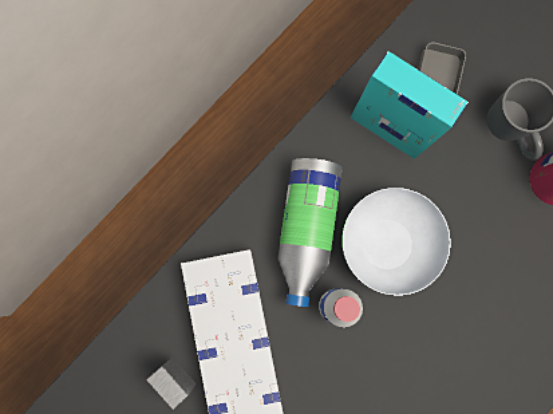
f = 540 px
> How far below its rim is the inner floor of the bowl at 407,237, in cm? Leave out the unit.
5.4
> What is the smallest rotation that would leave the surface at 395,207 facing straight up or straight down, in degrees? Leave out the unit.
46
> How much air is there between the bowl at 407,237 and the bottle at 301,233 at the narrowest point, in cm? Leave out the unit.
1.2
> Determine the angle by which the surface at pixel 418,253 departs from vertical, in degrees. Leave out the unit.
52
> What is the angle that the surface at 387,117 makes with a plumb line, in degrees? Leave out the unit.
0
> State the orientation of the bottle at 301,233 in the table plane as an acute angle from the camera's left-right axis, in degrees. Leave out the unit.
82
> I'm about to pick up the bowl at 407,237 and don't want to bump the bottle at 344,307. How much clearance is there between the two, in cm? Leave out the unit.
1.8
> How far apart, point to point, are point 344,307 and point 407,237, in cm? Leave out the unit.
16.8
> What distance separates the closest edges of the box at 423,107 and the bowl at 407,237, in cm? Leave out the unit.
5.8
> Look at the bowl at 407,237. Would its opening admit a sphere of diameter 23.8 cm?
No.
